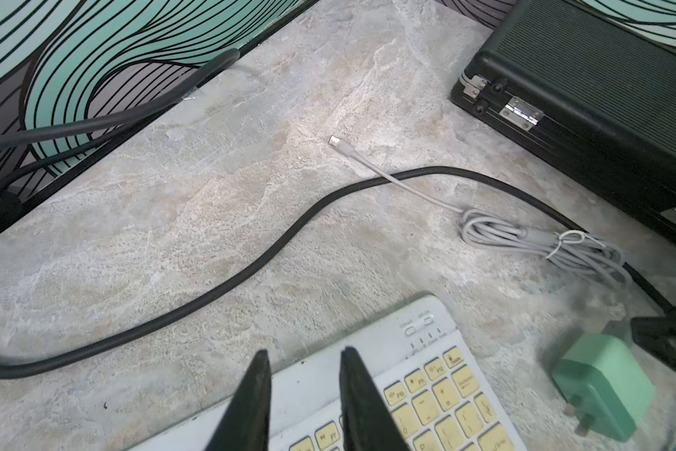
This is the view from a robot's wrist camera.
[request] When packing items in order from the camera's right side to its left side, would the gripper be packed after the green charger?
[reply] yes
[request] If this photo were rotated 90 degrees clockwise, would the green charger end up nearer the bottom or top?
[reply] bottom
